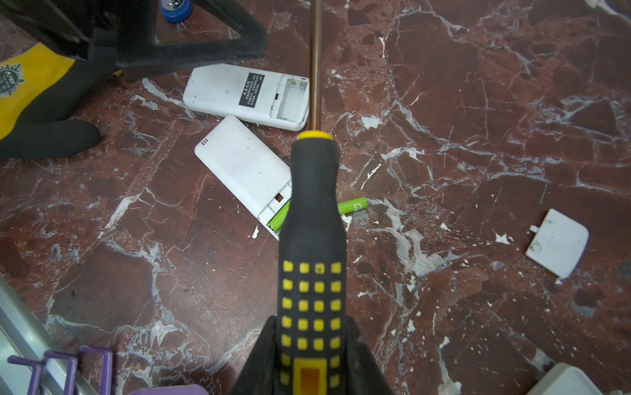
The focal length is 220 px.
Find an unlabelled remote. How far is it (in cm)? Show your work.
Pixel: (242, 164)
Edge pixels: (233, 195), (275, 154)
Apparent size = √((275 - 233)² + (195 - 154)²) = 59 px
Physical size ≈ 5.2 cm
Depth = focal length × physical size / apparent size = 220 × 5.2 / 59 = 19.4 cm
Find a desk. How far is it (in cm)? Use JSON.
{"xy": [478, 137], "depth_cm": 22.2}
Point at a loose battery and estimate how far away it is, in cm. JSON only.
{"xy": [353, 205], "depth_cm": 20.4}
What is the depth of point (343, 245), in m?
0.071
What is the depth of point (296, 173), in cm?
7.6
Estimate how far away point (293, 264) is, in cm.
6.7
